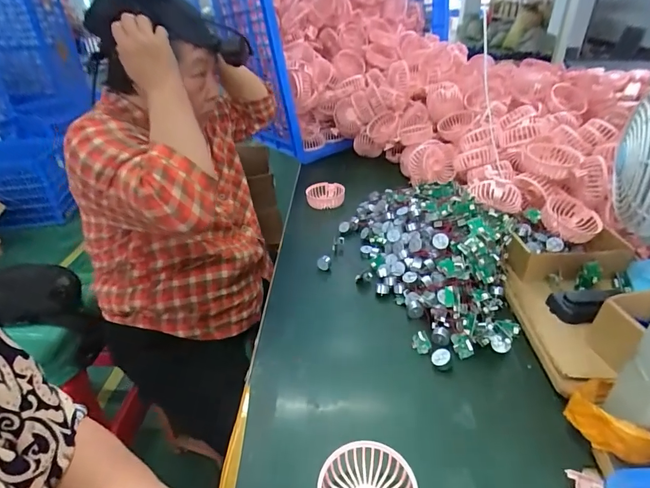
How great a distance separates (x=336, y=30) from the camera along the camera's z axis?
1173 mm

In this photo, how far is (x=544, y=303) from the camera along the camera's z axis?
0.555 meters

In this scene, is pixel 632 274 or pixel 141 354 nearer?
pixel 632 274

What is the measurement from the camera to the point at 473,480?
14.91 inches

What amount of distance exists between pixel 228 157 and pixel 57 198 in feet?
6.110

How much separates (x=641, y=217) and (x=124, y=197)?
700mm

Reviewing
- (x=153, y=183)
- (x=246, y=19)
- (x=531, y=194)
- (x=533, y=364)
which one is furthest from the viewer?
(x=246, y=19)

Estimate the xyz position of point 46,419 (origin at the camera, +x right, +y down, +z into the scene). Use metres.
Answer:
(-0.212, 0.133, 0.294)

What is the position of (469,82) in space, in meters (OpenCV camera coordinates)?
(0.384, -0.429, 1.030)

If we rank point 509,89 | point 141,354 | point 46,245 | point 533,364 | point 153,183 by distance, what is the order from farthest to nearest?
point 46,245 > point 141,354 > point 509,89 > point 153,183 > point 533,364

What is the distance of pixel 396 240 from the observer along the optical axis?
67.1 centimetres

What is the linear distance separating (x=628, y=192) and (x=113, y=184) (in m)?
0.714

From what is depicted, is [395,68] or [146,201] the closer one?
[146,201]

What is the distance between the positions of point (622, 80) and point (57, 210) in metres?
2.709

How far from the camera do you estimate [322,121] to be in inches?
45.54

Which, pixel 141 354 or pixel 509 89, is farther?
pixel 141 354

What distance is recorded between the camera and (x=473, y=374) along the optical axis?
491mm

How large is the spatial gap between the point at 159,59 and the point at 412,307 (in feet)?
1.840

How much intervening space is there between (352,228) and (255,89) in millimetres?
431

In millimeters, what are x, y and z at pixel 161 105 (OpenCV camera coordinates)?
(-271, -230, 643)

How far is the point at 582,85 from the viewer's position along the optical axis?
927 mm

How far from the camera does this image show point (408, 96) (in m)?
1.002

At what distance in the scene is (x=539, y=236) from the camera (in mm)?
640
